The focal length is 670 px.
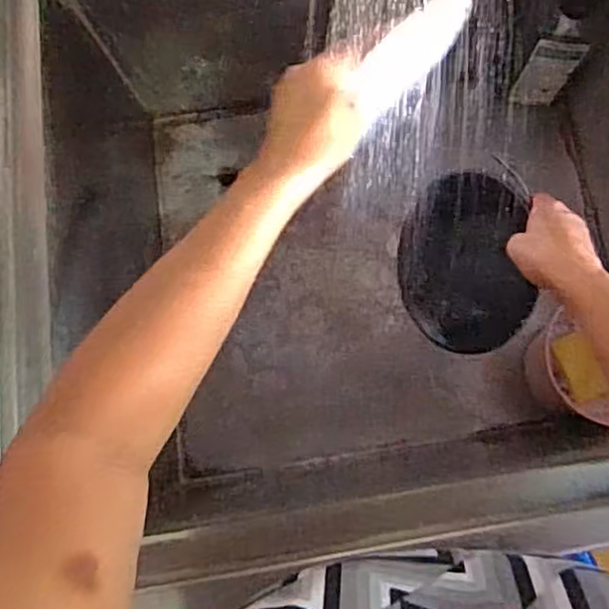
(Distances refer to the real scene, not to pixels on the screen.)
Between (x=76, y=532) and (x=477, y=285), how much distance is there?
449 mm

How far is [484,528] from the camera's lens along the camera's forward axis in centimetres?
52.5

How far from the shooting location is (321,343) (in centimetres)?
96.9

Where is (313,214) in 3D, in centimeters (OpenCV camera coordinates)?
(1.7, -13.4, 94.7)

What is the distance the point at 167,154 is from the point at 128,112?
0.092m

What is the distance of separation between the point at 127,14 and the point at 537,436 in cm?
75.7

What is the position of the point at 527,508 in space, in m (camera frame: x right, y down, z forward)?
(0.171, 0.149, 0.523)

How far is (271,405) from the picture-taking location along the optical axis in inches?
38.26

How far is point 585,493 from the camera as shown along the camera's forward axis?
20.22 inches

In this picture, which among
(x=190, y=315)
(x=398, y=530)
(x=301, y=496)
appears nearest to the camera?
(x=190, y=315)

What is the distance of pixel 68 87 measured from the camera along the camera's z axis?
68.9 centimetres

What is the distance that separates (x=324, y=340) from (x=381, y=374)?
0.309 ft

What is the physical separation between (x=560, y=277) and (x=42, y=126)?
462mm

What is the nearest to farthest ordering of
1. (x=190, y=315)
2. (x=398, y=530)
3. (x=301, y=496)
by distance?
1. (x=190, y=315)
2. (x=398, y=530)
3. (x=301, y=496)

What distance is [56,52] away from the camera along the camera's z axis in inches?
25.25

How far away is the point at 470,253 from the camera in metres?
0.659

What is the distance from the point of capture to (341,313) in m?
0.964

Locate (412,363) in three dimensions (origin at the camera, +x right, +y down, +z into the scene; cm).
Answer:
(15.8, 7.6, 95.9)

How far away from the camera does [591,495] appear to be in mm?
512

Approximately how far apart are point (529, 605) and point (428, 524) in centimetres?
19.2

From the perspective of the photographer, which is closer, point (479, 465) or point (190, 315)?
point (190, 315)
